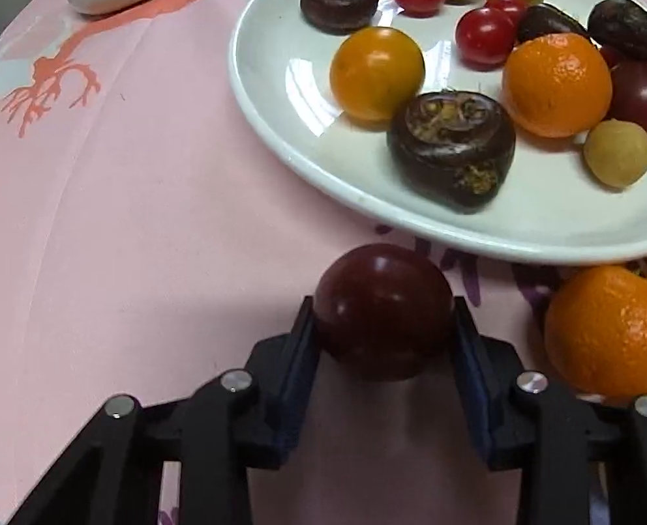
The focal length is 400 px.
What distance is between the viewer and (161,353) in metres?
0.129

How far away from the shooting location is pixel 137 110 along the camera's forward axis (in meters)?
0.182

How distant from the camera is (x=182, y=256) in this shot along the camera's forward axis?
145mm

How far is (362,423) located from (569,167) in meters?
0.126

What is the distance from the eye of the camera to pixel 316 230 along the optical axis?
0.145 m

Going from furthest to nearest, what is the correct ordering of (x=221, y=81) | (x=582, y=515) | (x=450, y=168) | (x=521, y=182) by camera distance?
(x=221, y=81), (x=521, y=182), (x=450, y=168), (x=582, y=515)

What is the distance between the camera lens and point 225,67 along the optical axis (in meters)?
0.191

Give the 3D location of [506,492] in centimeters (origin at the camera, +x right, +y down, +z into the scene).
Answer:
(5.2, 7.3, 9.9)

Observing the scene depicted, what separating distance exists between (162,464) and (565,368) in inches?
4.11

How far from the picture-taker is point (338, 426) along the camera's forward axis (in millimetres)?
115

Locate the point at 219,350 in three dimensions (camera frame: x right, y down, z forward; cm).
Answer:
(-3.5, 3.0, 12.9)

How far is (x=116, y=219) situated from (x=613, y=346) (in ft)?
0.591

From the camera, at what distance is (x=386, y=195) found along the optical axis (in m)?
0.132

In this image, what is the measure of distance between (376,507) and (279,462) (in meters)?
0.050

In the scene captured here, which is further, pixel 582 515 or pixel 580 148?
pixel 580 148

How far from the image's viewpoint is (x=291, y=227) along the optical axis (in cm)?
14.7

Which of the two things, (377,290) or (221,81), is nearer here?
(377,290)

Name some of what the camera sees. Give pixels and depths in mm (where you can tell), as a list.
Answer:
- white plate [279,116]
- pink tabletop [135,208]: 156 mm
